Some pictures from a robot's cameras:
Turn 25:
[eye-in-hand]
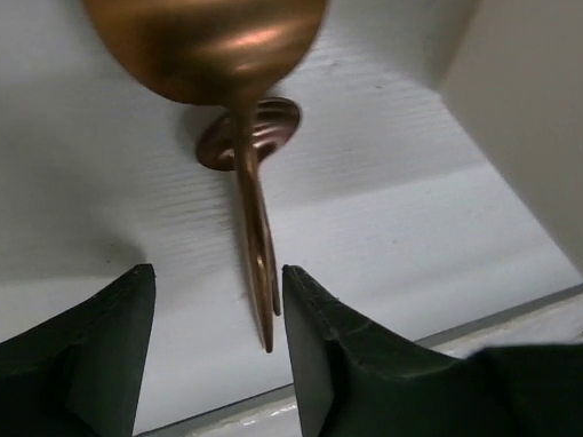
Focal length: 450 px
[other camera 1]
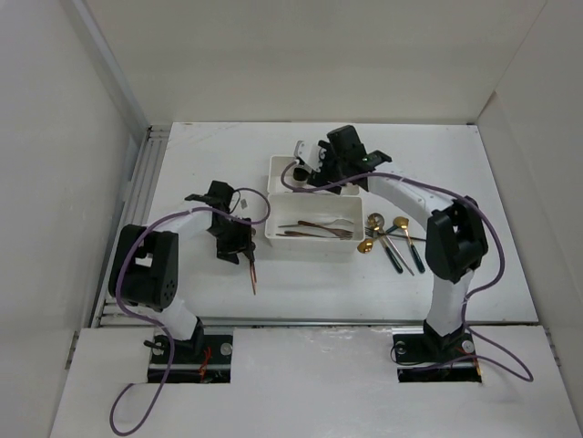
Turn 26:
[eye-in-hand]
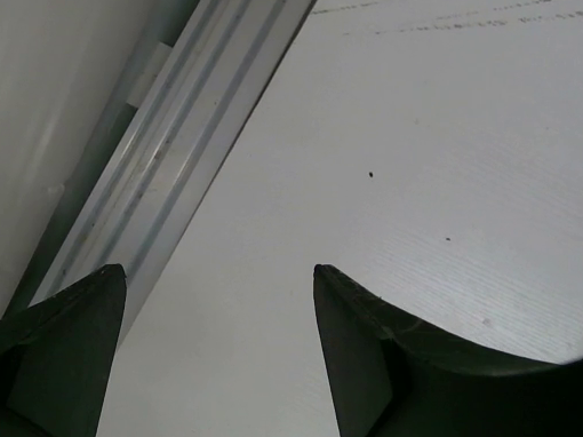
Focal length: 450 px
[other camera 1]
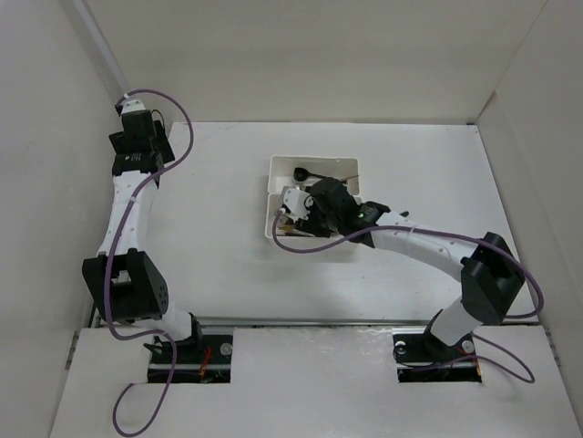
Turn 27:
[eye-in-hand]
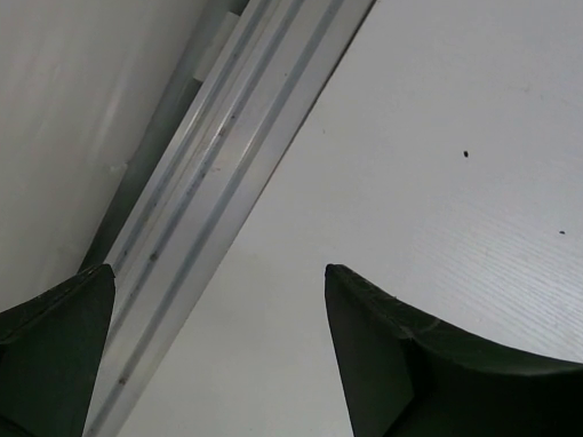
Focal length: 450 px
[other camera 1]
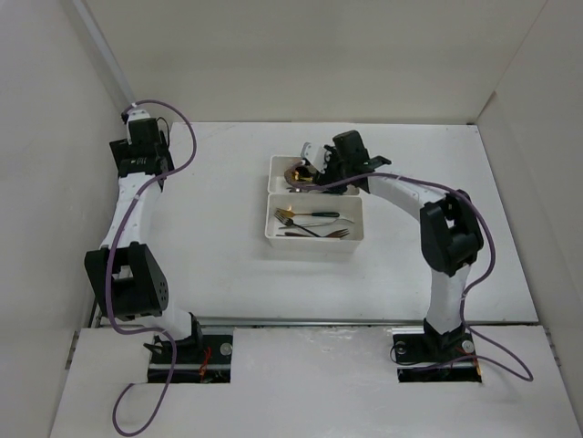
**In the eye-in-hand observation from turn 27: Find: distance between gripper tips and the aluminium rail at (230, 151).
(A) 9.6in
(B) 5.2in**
(A)

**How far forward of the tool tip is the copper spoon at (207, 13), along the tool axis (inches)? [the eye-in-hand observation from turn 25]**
0.2in

